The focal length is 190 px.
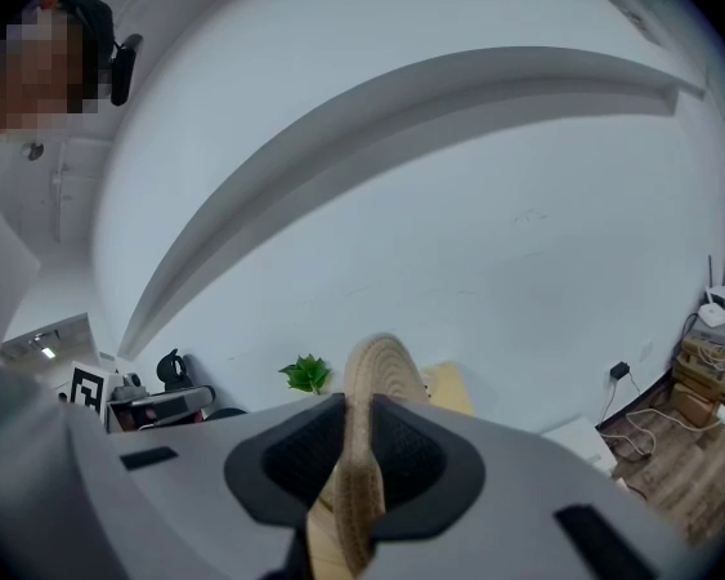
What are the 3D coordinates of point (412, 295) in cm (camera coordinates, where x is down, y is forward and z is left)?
(1.6, 55.1, -14.5)

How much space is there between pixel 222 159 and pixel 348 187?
38.6 centimetres

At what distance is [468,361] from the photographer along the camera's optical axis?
1.785 ft

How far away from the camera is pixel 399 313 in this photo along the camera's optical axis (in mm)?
568

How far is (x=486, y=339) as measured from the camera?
1.709 ft

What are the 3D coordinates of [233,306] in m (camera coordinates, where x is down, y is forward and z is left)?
(0.063, 0.716, 0.534)

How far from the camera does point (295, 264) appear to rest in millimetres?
616

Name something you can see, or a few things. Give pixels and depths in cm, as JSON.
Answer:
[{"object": "lid", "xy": [365, 409], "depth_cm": 10.8}]

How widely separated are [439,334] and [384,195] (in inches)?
17.07

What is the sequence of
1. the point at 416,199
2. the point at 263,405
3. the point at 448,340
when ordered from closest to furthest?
the point at 416,199, the point at 448,340, the point at 263,405

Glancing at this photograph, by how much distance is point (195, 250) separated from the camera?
2.239ft

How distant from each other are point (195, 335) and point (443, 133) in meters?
1.38

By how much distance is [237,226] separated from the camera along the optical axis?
0.64m

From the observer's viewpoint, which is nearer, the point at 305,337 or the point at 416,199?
the point at 416,199

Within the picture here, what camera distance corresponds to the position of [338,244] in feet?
1.88

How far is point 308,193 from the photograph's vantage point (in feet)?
1.85

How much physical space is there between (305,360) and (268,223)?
49.8cm

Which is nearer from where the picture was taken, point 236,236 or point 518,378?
point 518,378
